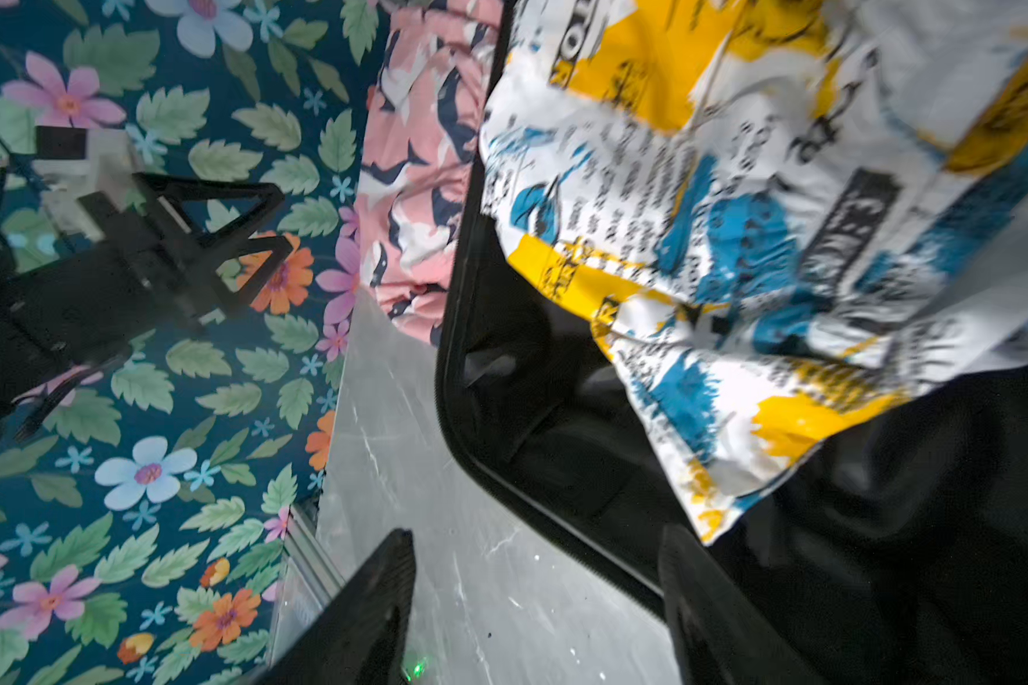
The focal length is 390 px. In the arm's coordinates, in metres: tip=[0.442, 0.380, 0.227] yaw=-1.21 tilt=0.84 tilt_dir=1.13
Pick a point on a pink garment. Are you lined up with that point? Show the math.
Pink garment: pixel (428, 93)
Going straight down, the gripper lands at: (685, 454)
Error right in the picture ≈ -0.235 m
Error up in the picture ≈ 0.292 m
Picture right, in the arm's axes = (cos(yaw), sin(yaw)) = (cos(-1.21), sin(-1.21)) = (0.353, -0.936)
Picture up, in the arm's axes = (-sin(yaw), cos(yaw)) = (0.936, 0.353)
Move = error right × picture right + error up × picture up = -0.235 × (0.353, -0.936) + 0.292 × (0.936, 0.353) = (0.190, 0.323) m
Goal = tip + move = (0.442, 0.380) + (0.190, 0.323) = (0.632, 0.703) m
Distance to move = √(0.190² + 0.323²) = 0.375 m
Lined up (within 0.02 m)? 0.375 ≥ 0.02, so no
